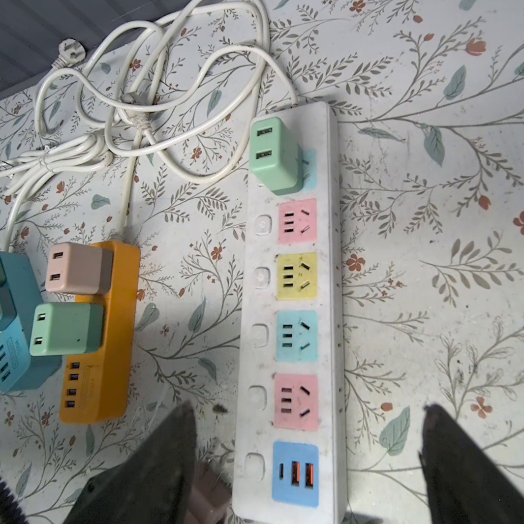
In gripper coordinates, the offset from the fingertips to the plug is seventy-five millimetres left, one hundred ninety-one millimetres down and seventy-seven millimetres forward.
Relative to the jaws, the side-to-side position of the strip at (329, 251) is eighteen millimetres right.
The forward distance from the fingertips along the gripper's pointing direction to the strip is one hundred sixty millimetres.
